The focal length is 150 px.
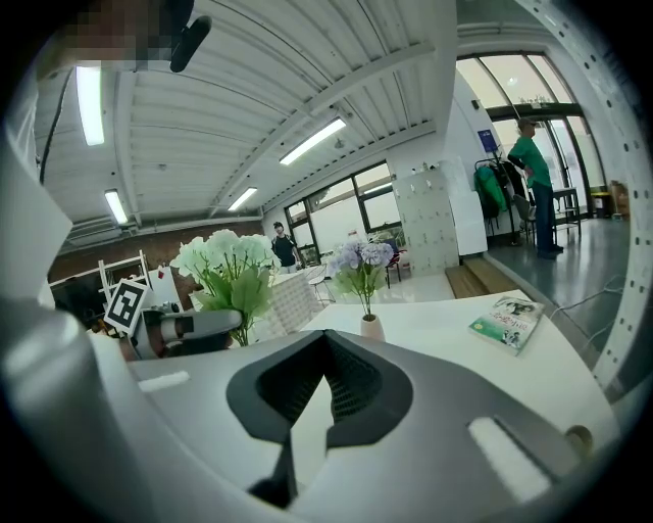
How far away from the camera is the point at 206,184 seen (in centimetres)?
252.5

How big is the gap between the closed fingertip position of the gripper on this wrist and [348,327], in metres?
0.473

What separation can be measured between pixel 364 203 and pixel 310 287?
2722mm

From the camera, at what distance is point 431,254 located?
241.8 cm

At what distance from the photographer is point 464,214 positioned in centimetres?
205.6

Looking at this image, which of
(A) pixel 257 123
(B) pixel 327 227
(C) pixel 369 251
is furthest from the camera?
(B) pixel 327 227

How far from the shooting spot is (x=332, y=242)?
13.696 feet

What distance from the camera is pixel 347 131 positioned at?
7.582 feet

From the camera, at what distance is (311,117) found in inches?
63.25

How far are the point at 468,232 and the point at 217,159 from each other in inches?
173.57

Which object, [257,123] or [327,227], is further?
[327,227]

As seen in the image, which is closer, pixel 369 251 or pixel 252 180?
pixel 369 251

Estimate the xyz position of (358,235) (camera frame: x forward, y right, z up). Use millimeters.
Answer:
(3625, 734, 537)

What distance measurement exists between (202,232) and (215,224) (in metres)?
0.473

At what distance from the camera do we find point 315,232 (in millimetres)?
4397

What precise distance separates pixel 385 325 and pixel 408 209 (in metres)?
2.602

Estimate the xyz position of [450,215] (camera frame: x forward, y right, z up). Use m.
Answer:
(2.140, 2.047, 0.717)

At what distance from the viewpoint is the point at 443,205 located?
7.132 ft

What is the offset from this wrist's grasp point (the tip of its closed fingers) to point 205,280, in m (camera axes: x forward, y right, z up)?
(0.092, -0.179, 0.019)

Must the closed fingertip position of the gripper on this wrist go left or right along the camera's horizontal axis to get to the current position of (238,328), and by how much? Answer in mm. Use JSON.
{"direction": "left", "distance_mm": 116}

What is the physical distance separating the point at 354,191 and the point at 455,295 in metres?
3.142

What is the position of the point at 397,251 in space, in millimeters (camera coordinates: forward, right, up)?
(2580, 1220, 108)

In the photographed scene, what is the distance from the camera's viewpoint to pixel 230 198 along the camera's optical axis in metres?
3.432

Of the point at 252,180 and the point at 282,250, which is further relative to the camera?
the point at 252,180

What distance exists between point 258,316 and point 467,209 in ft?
10.407

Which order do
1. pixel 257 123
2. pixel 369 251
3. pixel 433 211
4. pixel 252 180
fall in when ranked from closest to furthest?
pixel 369 251 → pixel 257 123 → pixel 433 211 → pixel 252 180

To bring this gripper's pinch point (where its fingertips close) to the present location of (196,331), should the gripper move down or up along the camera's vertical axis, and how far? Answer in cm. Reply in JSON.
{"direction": "down", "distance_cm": 3.5}
